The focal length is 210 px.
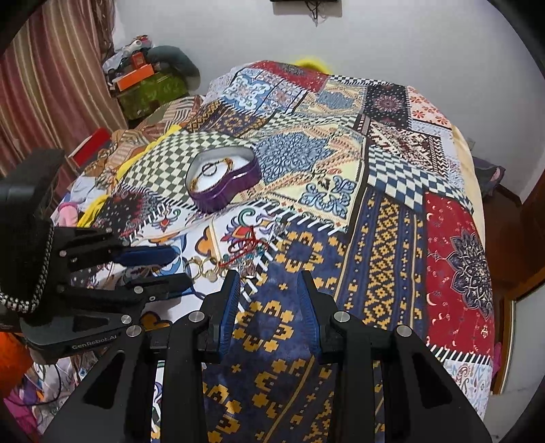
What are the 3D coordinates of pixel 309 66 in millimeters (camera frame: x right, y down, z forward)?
(286, -1021, 1057)

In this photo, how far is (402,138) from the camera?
37.4 cm

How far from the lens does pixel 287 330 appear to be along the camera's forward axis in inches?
5.06

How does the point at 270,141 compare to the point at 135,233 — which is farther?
the point at 270,141

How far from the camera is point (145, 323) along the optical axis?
13.8 cm

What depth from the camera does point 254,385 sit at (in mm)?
97

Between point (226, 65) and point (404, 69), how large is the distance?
1.229 meters

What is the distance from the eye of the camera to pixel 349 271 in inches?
6.38

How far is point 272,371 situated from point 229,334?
5.5 centimetres

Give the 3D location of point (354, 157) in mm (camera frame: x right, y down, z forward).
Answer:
(115, -87, 245)

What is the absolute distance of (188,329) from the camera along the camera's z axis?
0.070m

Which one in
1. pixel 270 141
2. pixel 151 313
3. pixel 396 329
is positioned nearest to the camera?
pixel 396 329

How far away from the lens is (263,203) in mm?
213

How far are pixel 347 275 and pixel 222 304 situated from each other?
0.368 feet

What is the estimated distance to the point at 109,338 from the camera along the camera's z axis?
81 millimetres

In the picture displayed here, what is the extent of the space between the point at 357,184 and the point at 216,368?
0.720 ft

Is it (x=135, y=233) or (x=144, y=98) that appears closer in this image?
(x=135, y=233)
